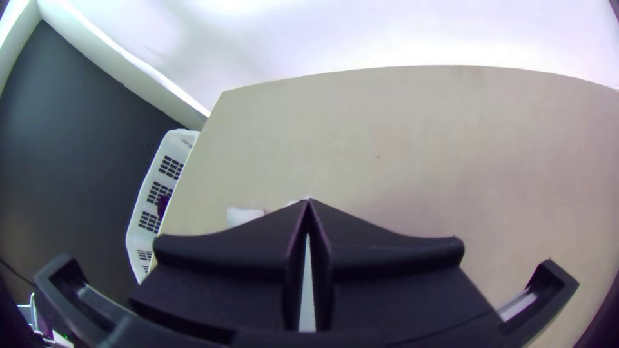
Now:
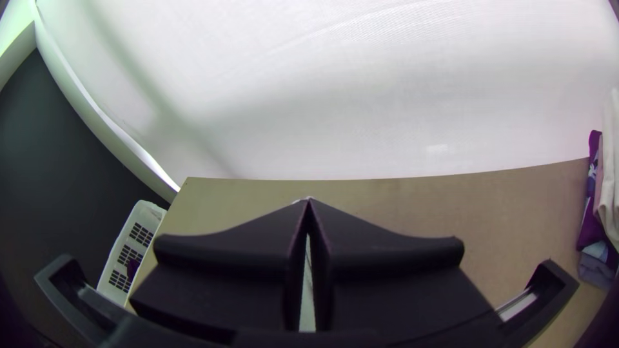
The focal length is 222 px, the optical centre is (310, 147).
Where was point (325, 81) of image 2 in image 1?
out of view
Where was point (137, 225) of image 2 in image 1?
[166, 159]
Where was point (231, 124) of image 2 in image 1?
[274, 18]
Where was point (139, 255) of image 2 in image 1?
[170, 190]
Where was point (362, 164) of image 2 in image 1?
[425, 58]
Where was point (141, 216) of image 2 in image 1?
[171, 148]
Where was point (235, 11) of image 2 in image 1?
out of view
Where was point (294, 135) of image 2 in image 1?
[350, 23]
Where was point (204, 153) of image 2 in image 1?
[240, 61]
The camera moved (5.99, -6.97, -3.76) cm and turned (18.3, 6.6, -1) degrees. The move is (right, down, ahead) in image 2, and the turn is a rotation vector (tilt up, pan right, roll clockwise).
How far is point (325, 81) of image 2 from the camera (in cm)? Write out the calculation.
Same point in image 1: out of view, so can't triangulate
Estimated depth ≈ 30.6 cm
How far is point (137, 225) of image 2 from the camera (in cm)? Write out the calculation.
Same point in image 1: (166, 159)
Lens distortion: too large to triangulate
Estimated depth ≈ 72.4 cm
